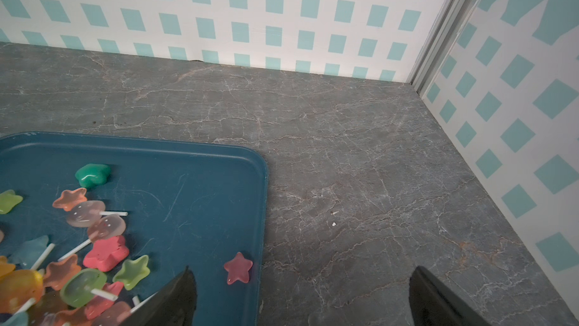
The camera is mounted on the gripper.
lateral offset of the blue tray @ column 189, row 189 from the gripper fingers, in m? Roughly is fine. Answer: Should be 0.11 metres to the left.
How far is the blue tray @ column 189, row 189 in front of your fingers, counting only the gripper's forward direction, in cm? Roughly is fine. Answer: 11 centimetres.
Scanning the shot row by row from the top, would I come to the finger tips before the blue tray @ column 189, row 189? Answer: No.
